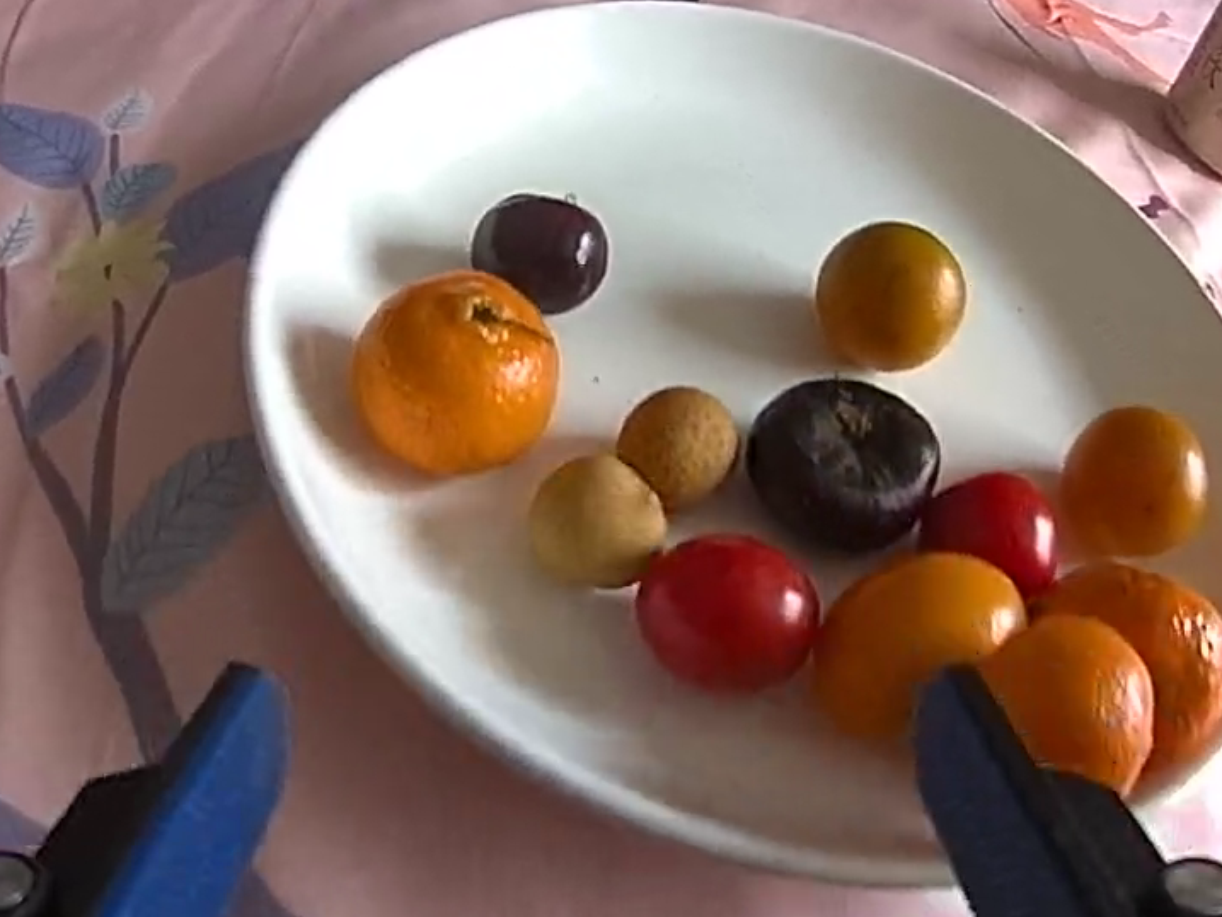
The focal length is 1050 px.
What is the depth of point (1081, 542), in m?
0.230
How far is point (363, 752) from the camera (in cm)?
18.0
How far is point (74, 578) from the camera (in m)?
0.191
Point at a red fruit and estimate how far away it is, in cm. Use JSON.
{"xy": [728, 612], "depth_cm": 17.8}
